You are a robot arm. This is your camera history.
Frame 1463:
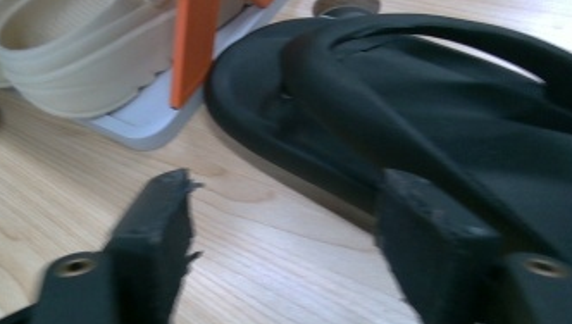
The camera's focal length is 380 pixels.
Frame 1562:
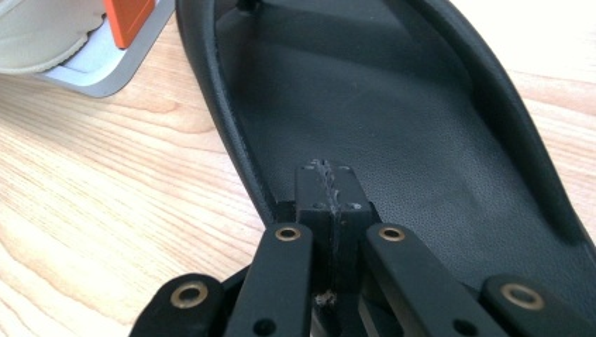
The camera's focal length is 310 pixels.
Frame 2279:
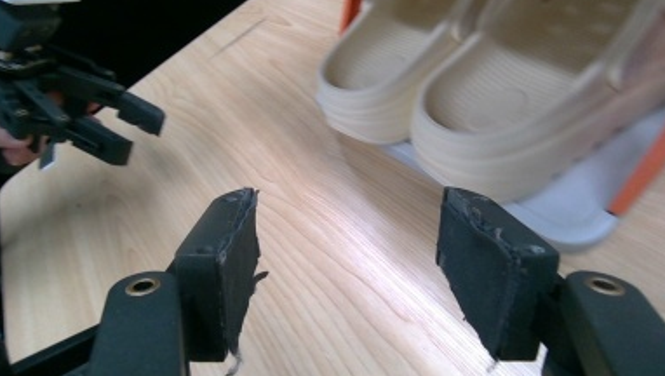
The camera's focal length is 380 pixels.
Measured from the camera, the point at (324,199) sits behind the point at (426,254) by 5.0 centimetres.
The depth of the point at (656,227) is 20.4 centimetres.
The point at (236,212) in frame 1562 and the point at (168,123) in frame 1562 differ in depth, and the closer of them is the point at (236,212) in frame 1562.
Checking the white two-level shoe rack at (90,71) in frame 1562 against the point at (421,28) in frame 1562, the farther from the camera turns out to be the white two-level shoe rack at (90,71) in frame 1562.
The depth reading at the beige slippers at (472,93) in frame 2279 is 24.0 centimetres.
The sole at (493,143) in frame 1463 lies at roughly 18.1 centimetres from the camera.
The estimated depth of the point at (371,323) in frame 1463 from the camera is 16.2 centimetres.
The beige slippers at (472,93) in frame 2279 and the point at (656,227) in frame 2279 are 12.1 centimetres apart.
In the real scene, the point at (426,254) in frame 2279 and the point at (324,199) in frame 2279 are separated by 8.8 centimetres, point to point.
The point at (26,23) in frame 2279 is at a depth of 25.4 centimetres.
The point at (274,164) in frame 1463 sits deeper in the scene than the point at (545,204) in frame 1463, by 3.9 centimetres.
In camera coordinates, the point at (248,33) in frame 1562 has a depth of 18.3 centimetres.
